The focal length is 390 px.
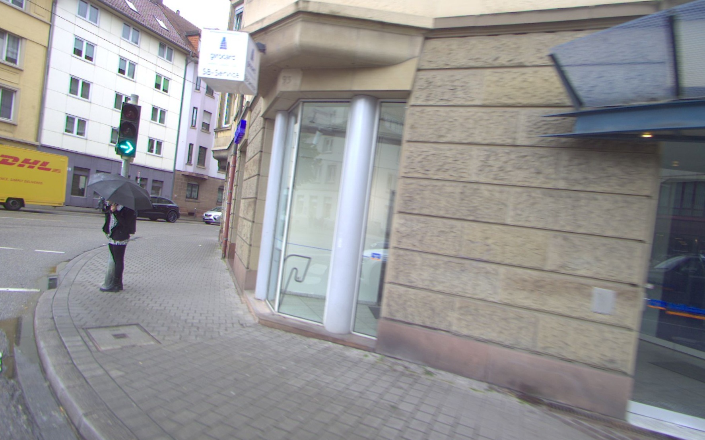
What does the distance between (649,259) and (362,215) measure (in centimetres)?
287

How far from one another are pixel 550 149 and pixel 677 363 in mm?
4226

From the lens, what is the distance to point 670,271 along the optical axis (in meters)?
6.98

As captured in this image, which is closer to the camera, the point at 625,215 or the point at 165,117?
the point at 625,215

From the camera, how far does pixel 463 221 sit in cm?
413

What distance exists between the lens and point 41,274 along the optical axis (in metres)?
6.84

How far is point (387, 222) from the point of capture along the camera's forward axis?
6981mm

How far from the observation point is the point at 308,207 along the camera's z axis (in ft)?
22.8

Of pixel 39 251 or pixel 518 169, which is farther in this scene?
pixel 39 251

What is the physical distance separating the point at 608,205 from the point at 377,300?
4.14 metres

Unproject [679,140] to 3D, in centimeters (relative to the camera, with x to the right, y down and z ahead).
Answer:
(276, -64, 331)

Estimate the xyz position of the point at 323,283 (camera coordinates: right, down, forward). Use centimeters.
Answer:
(-51, 109, 695)

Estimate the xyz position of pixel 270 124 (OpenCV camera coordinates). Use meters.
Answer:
(-1.38, -1.54, 6.64)

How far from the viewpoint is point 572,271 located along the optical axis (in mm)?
3693

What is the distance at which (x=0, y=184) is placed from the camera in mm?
17431

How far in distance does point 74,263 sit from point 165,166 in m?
29.1

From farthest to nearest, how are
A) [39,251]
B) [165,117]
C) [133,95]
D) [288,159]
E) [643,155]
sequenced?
1. [165,117]
2. [39,251]
3. [133,95]
4. [288,159]
5. [643,155]

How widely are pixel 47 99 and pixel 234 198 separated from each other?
23.6 metres

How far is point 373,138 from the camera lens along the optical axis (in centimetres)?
478

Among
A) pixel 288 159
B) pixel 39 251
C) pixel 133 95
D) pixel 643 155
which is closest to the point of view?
pixel 643 155

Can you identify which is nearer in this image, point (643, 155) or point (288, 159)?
point (643, 155)

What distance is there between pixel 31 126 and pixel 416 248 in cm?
3053

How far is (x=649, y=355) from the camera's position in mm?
5977
